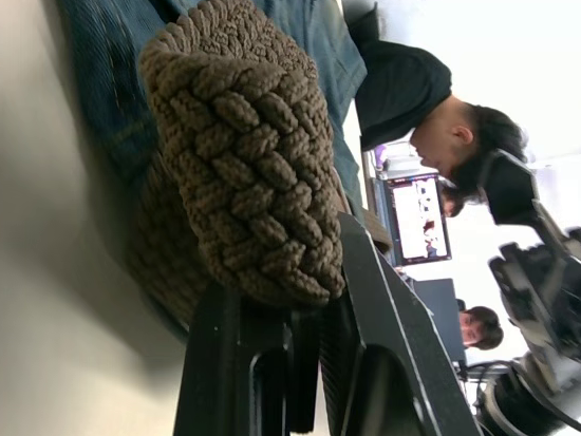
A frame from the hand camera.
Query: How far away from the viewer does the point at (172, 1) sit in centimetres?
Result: 13.9 centimetres.
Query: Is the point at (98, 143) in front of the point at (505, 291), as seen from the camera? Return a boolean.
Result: True
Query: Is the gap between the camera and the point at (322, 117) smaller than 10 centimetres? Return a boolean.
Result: True
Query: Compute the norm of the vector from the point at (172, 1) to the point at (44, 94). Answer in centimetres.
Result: 6.7 centimetres.
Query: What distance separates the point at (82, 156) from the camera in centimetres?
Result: 10.3 centimetres.
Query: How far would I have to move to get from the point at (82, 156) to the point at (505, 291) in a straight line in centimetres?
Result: 23.7 centimetres.
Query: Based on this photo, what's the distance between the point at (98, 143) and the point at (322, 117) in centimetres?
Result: 7.2 centimetres.
